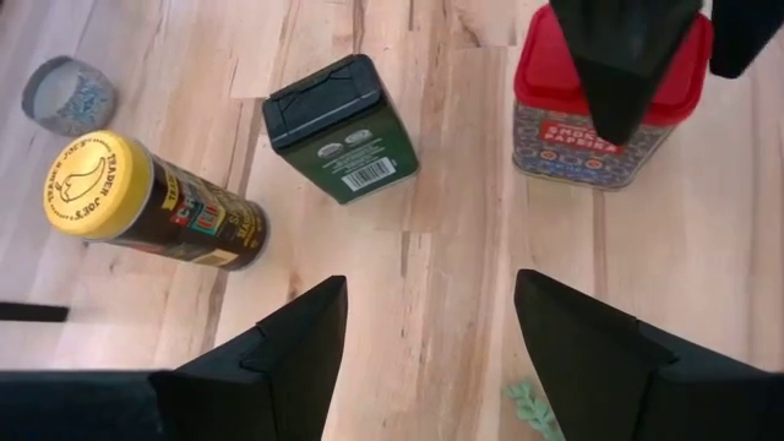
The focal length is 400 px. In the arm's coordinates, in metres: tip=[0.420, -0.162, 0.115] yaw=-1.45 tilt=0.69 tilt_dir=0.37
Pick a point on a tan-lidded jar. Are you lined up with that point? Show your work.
Tan-lidded jar: at (124, 200)
Spot straight below the gripper: (458, 324)
Error right in the image: about -0.130 m
Error up in the image: about 0.046 m
Image right, in the arm's axes = (cos(yaw), sin(yaw)) = (cos(-1.45), sin(-1.45)) = (0.121, -0.993)
Image up, in the arm's axes = (-sin(yaw), cos(yaw)) = (0.993, 0.121)
Move = error right * image right + error up * image up = -0.130 * (0.121, -0.993) + 0.046 * (0.993, 0.121) = (0.030, 0.135) m
Target = tip + move = (0.420, -0.162) + (0.030, 0.135) = (0.450, -0.027) m
Length of the move = sqrt(0.030^2 + 0.135^2) = 0.138 m
Lined up (within 0.02 m)? 0.138 >= 0.02, so no
